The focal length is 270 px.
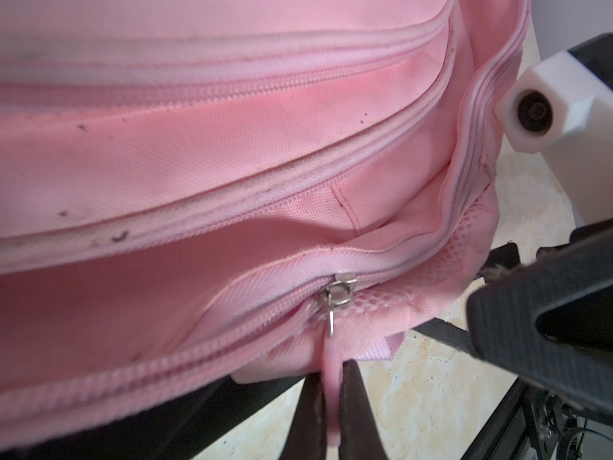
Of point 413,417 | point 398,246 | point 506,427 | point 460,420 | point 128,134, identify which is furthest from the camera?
point 506,427

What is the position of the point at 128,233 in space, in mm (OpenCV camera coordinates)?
(-40, 1, 66)

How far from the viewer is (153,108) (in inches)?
2.61

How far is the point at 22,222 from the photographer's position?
0.187 feet

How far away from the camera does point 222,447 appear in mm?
127

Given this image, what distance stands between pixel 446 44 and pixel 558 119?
0.255 ft

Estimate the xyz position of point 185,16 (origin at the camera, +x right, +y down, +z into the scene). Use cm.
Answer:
(-2.8, -4.6, 6.4)

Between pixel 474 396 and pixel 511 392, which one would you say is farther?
pixel 511 392

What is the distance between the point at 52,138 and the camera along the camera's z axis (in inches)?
2.36

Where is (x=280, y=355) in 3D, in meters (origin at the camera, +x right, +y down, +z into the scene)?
(-0.008, 0.037, 0.089)

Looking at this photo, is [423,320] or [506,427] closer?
[423,320]

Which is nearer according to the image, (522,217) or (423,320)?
(423,320)

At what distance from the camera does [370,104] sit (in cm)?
10.1

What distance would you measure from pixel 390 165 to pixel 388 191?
0.01 meters

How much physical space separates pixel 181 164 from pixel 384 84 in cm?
8.5

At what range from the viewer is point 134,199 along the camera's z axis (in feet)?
0.21

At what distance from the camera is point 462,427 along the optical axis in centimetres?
22.1

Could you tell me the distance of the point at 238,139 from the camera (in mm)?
74

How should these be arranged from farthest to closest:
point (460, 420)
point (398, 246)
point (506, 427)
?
point (506, 427) → point (460, 420) → point (398, 246)

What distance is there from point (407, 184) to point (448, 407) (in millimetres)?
201

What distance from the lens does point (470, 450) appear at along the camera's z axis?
22.3 centimetres

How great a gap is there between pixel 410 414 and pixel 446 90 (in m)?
0.20

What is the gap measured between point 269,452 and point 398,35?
0.625 ft
